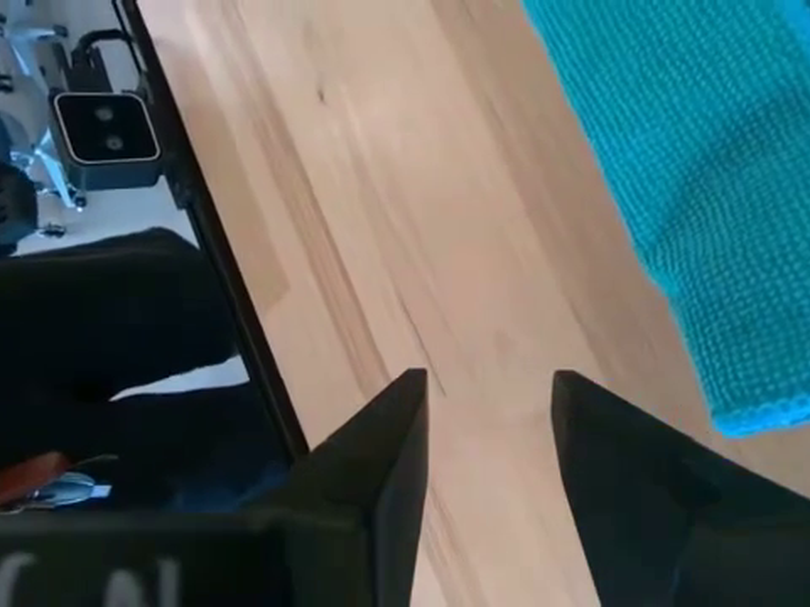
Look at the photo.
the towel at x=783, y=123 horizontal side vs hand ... right
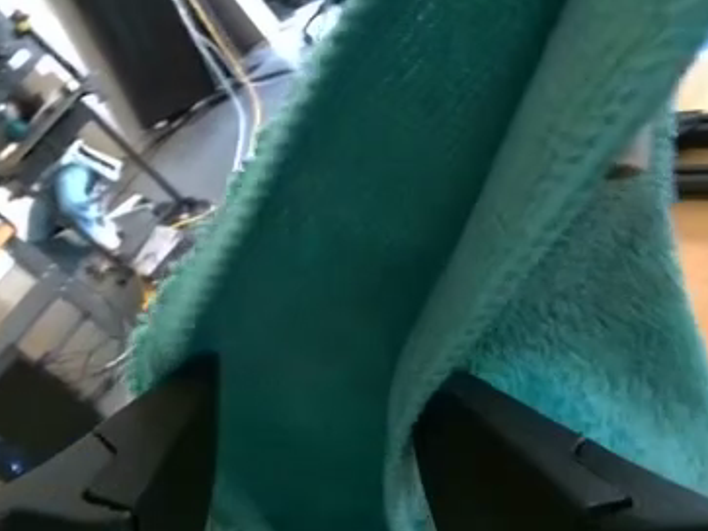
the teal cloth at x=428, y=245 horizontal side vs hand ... right
